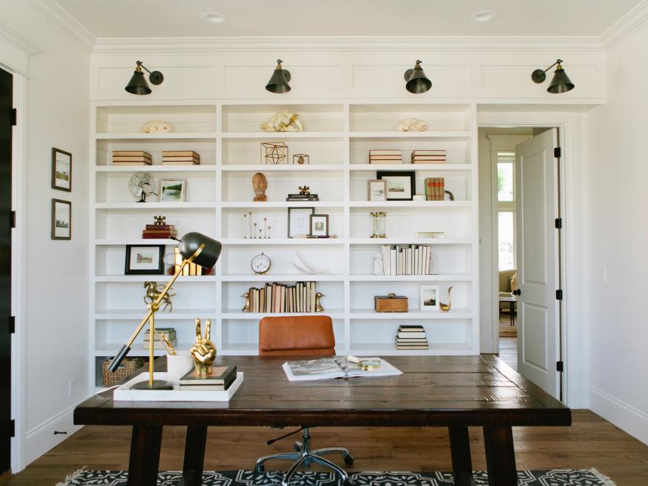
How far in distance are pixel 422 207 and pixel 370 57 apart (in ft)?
4.10

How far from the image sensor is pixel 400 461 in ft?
8.82

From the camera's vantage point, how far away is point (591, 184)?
11.7 ft

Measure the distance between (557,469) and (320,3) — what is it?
3.24m

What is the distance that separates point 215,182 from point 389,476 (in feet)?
8.37

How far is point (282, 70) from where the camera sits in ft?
10.2

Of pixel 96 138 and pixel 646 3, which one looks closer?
pixel 646 3

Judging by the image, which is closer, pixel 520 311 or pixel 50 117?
pixel 50 117

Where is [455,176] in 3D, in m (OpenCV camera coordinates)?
(1.11, -0.57, 3.76)

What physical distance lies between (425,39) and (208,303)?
275 cm

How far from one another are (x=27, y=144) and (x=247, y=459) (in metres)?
2.37

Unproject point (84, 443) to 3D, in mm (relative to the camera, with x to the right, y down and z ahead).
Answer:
(-1607, 1347, 3051)

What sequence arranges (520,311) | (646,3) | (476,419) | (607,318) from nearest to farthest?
(476,419) < (646,3) < (607,318) < (520,311)

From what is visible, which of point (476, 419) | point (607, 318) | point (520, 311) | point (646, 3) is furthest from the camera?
point (520, 311)

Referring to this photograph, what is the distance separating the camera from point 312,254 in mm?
3798

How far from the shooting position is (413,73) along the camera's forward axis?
120 inches

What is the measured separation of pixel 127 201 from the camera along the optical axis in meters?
3.82

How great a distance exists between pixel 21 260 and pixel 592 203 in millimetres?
4099

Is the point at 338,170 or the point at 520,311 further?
the point at 520,311

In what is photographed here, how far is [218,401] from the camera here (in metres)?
1.62

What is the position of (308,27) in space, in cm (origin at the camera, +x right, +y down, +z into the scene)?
(-11, -159, 331)

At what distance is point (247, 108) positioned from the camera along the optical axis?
3675 millimetres

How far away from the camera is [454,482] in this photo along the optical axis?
226 centimetres
